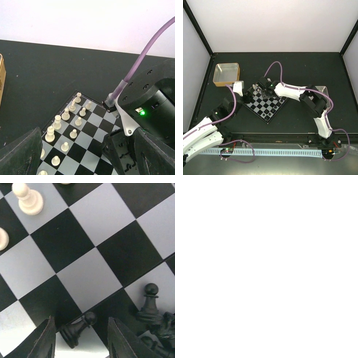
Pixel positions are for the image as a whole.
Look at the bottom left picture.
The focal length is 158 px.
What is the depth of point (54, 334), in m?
0.094
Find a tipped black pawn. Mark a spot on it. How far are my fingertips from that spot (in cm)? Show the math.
Where the fingertips would meet: pixel (81, 326), depth ≈ 9.6 cm
Tipped black pawn: pixel (77, 329), depth ≈ 9.7 cm
Forward = object depth - fingertip depth = 9.7 - 9.6 = 0.1 cm
Right of the fingertips ≈ -0.2 cm
Down from the fingertips ≈ 0.2 cm
Distance = √(forward² + right² + down²) = √(0.1² + (-0.2)² + 0.2²) = 0.3 cm
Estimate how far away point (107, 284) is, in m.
0.103
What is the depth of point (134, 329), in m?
0.103
